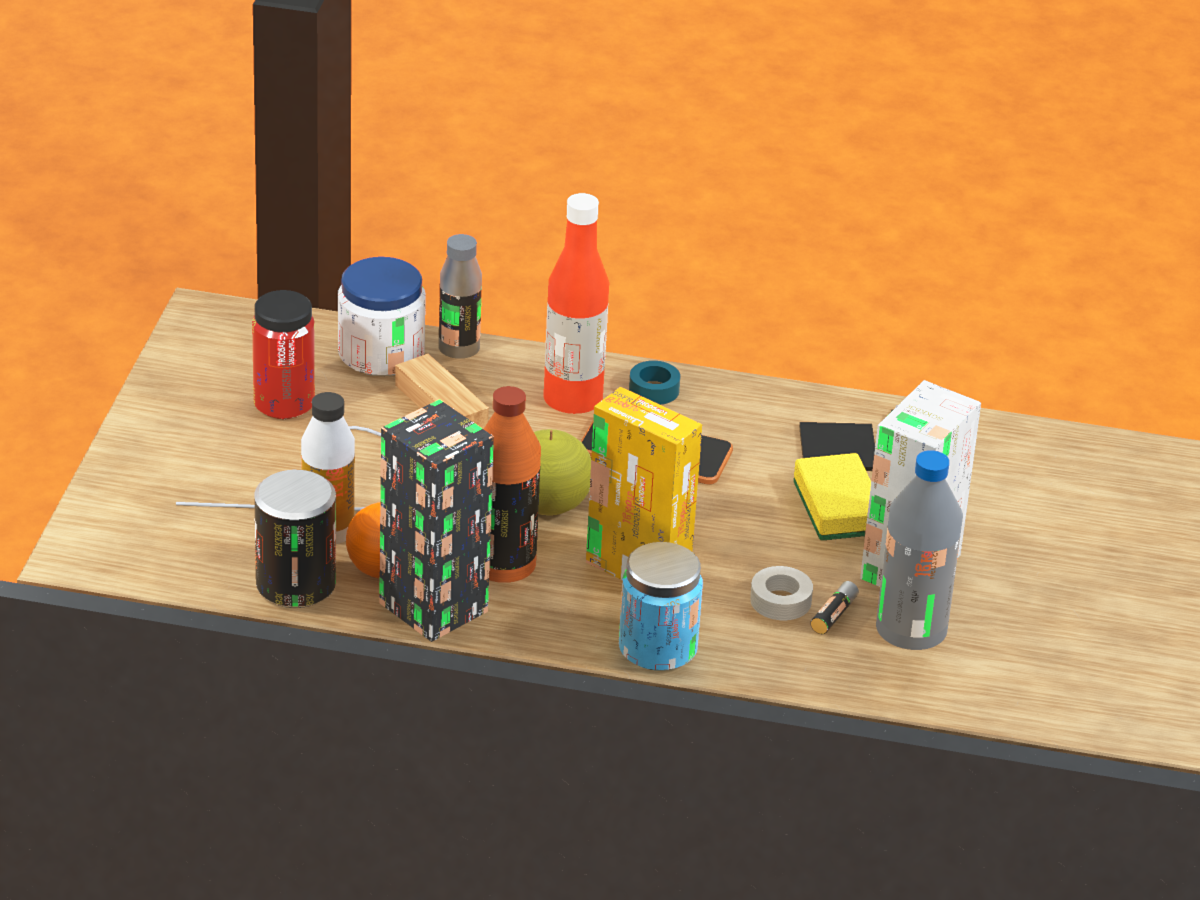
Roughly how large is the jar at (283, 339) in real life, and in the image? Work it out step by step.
Real size ≈ 12.8 cm
Endpoints: (283, 290), (283, 418)
Apparent size = 418 − 290 = 128 px
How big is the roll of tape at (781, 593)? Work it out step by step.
Real size ≈ 5.7 cm
Endpoints: (751, 593), (812, 593)
Apparent size = 812 − 751 = 61 px
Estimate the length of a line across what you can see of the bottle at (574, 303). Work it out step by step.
Real size ≈ 5.9 cm
Endpoints: (547, 302), (607, 305)
Apparent size = √((607 − 547)² + (305 − 302)²) = 60 px
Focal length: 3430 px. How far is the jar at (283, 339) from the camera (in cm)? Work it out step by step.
Distance from the camera = focal length × real size / apparent size = 3430 × 12.8 / 128 = 343.0 cm
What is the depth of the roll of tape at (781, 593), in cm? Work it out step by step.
Distance from the camera = focal length × real size / apparent size = 3430 × 5.7 / 61 = 320.5 cm
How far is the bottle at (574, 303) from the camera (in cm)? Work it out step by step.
Distance from the camera = focal length × real size / apparent size = 3430 × 5.9 / 60 = 337.3 cm
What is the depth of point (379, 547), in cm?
315.8
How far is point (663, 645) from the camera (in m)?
3.087
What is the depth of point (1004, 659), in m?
3.147
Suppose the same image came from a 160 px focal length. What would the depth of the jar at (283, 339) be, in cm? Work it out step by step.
Distance from the camera = focal length × real size / apparent size = 160 × 12.8 / 128 = 16.0 cm
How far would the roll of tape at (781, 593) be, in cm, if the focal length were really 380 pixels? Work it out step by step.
Distance from the camera = focal length × real size / apparent size = 380 × 5.7 / 61 = 35.5 cm
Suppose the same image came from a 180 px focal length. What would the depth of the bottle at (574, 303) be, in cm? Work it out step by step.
Distance from the camera = focal length × real size / apparent size = 180 × 5.9 / 60 = 17.7 cm
